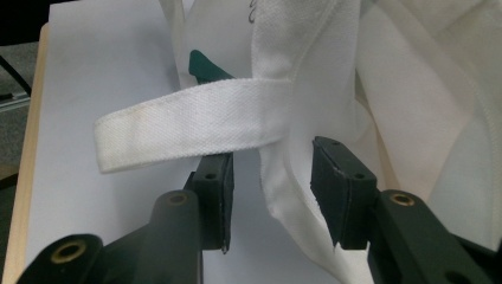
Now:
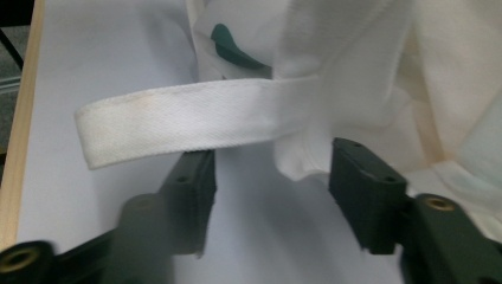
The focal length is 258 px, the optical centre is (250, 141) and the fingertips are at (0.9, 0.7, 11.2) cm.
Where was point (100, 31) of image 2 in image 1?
[95, 63]
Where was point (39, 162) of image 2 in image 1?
[44, 191]
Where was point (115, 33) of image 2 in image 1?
[109, 64]
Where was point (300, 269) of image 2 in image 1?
out of view
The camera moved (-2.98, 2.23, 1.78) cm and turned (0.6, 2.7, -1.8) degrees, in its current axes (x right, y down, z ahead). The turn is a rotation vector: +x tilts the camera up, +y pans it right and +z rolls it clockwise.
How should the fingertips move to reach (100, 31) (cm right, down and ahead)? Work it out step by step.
In image 1: (95, 63)
Lens distortion: small
With the camera's turn undone = (95, 63) rotated by (-0.6, -2.7, 1.8) degrees = (81, 59)
Parallax in y = 59 - 31 = 28 px
Pixels from centre = 59 - 141 = -82 px
Depth = (focal length · move down - pixels from centre · move ahead) / parallax = (258 · 2.23 - (-82) · 1.78) / 28 = (575.34 - (-145.96)) / 28 = 721.3 / 28 = 25.8 cm
Right of the camera ≈ -15.2 cm
Down from the camera ≈ -11.2 cm
Offset = (right, down, depth) - fingertips = (-15.2, -11.2, 25.8) - (0.9, 0.7, 11.2) = (-16.1, -11.9, 14.6) cm
Between the fingers? no
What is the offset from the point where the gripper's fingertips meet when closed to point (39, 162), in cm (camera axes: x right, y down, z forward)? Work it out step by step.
In image 1: (44, 191)
Lens distortion: small
With the camera's turn undone = (44, 191) rotated by (-0.6, -2.7, 1.8) degrees = (21, 189)
Parallax in y = 189 - 162 = 27 px
Pixels from centre = 189 - 141 = 48 px
Depth = (focal length · move down - pixels from centre · move ahead) / parallax = (258 · 2.23 - 48 · 1.78) / 27 = (575.34 - 85.44) / 27 = 489.9 / 27 = 18.1 cm
Right of the camera = (x - centre x) · depth / focal length = (39 - 250) · 18.1 / 258 = -14.8 cm
Down from the camera = (y - centre y) · depth / focal length = (162 - 141) · 18.1 / 258 = 1.5 cm
Offset = (right, down, depth) - fingertips = (-14.8, 1.5, 18.1) - (0.9, 0.7, 11.2) = (-15.7, 0.8, 6.9) cm
Between the fingers? no
